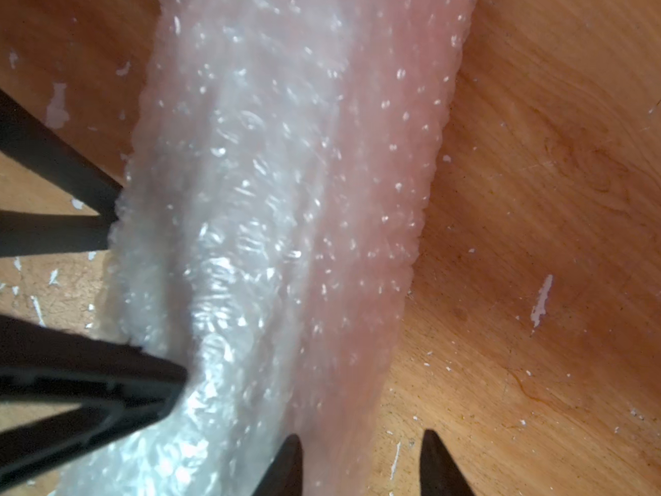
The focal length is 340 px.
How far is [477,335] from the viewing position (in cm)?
17.8

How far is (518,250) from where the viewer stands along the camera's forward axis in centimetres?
17.6

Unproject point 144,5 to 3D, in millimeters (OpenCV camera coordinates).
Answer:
(-81, -100, 162)

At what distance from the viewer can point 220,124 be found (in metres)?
0.095

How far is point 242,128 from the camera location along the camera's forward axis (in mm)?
95

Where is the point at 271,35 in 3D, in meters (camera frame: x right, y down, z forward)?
(-0.015, -0.052, 0.092)

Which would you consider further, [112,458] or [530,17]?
[530,17]

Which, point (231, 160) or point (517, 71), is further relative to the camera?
point (517, 71)

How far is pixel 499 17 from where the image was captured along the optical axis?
16.8 cm

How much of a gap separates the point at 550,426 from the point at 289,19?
0.739 ft

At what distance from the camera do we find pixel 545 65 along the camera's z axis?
17.0cm

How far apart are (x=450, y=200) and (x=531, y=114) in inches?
2.43

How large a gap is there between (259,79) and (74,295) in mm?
139

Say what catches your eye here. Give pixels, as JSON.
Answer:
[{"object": "wrap", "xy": [360, 120]}]

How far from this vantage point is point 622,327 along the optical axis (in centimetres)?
18.1

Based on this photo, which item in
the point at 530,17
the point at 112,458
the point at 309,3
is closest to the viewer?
the point at 309,3

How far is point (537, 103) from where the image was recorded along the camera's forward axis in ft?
0.563

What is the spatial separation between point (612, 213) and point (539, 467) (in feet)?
0.470
